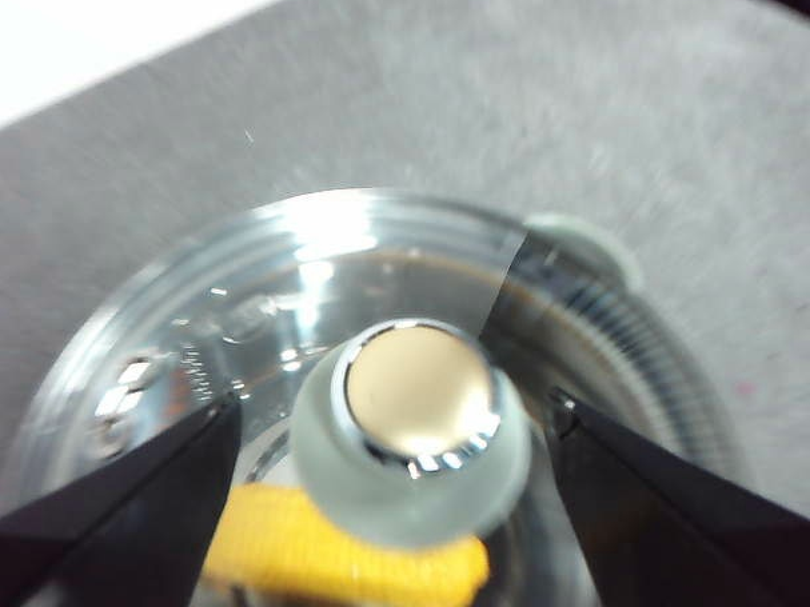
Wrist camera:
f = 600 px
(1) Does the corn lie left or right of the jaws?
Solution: Left.
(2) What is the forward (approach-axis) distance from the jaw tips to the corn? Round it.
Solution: 7 cm.
